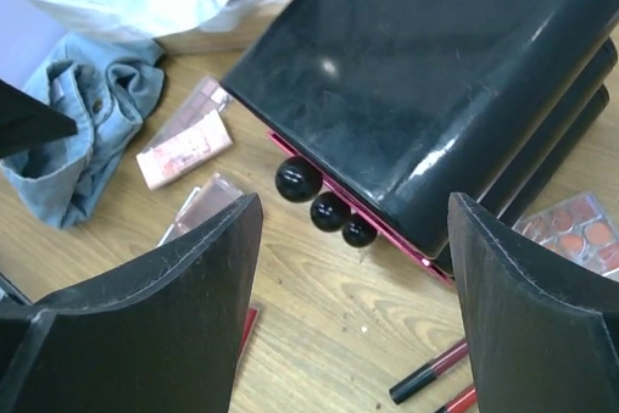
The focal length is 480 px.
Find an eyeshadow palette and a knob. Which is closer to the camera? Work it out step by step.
Eyeshadow palette: at (576, 229), depth ≈ 37.4 cm
Knob: at (297, 178), depth ≈ 29.5 cm
Compare the depths: 29.5 < 37.4
Closer: knob
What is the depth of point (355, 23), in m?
0.301
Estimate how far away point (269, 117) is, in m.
0.292
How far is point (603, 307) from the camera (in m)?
0.063
